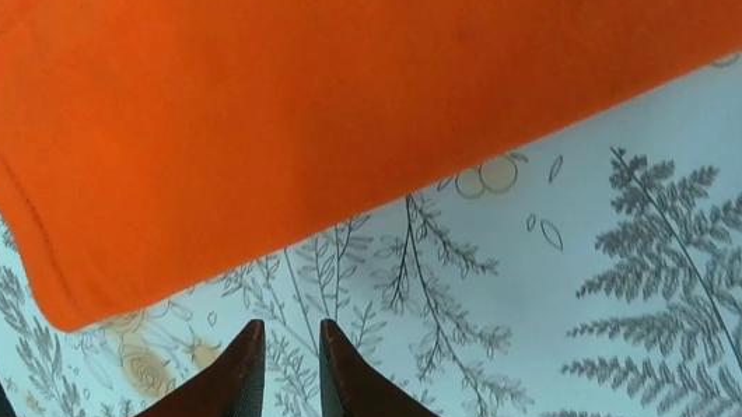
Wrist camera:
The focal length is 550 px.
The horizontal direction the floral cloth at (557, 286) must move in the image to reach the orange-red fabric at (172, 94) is left.
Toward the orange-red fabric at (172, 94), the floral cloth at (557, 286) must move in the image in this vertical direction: up.
